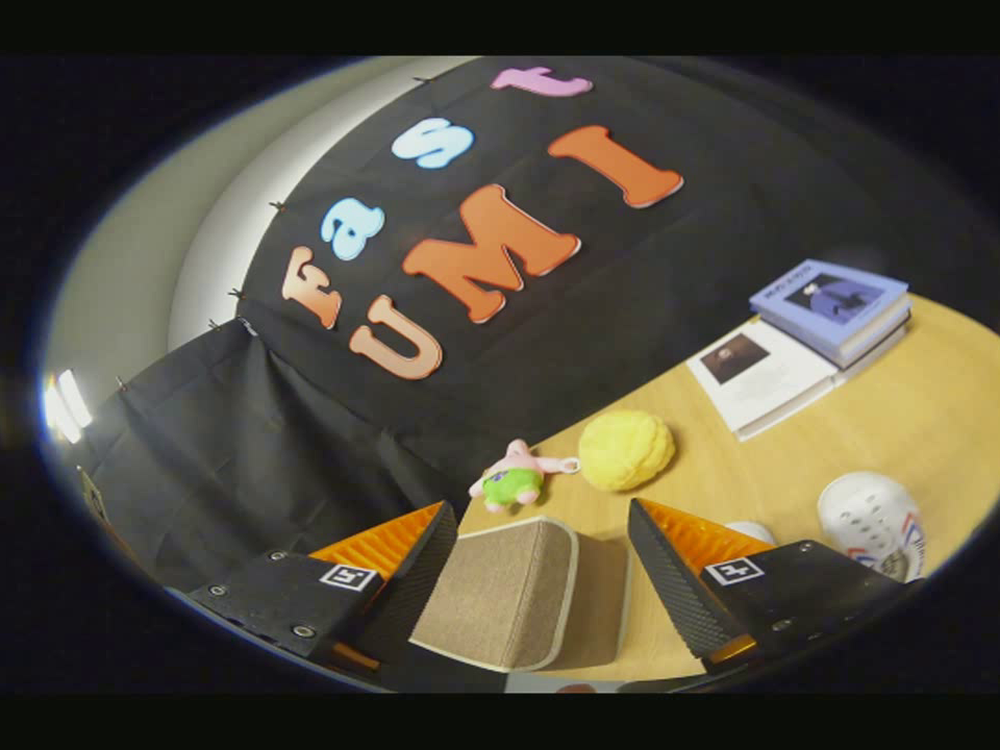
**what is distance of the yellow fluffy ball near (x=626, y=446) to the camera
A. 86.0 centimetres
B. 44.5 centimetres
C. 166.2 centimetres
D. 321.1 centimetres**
B

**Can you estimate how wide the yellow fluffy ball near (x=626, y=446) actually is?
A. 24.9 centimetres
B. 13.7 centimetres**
B

